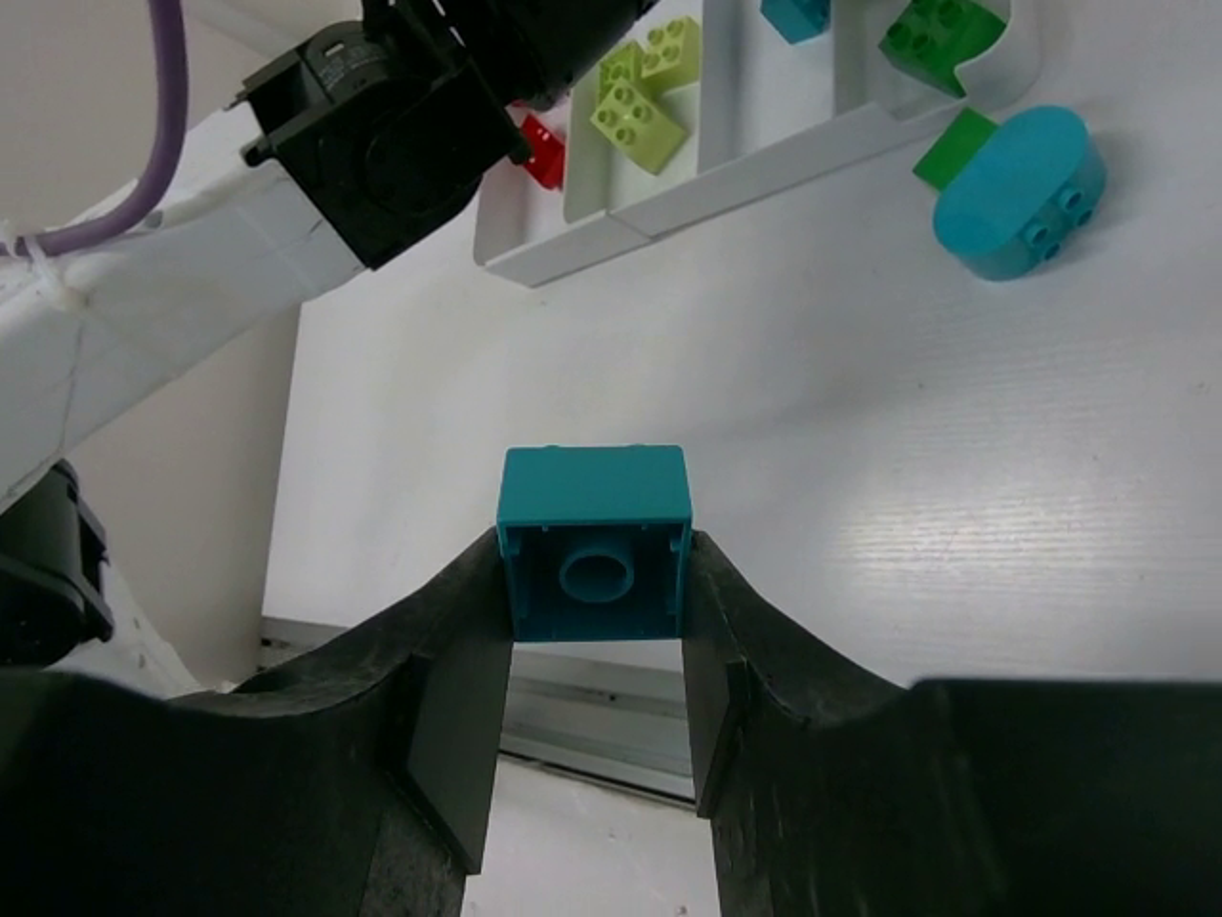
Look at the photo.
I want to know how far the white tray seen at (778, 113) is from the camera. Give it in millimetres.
408 millimetres
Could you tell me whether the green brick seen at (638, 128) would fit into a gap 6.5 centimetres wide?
Yes
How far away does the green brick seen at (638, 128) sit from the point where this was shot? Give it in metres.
0.443 metres
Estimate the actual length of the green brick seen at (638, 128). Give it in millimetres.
52 millimetres
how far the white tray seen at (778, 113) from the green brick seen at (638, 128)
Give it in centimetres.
8.3 centimetres
